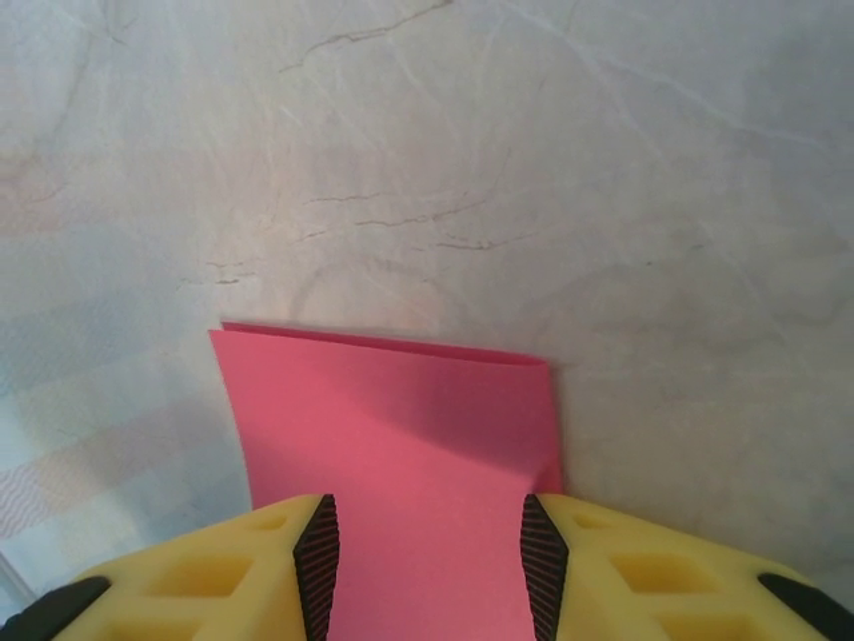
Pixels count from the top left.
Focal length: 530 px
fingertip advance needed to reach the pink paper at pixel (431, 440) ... 1.5 cm
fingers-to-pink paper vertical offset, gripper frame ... 0.6 cm up
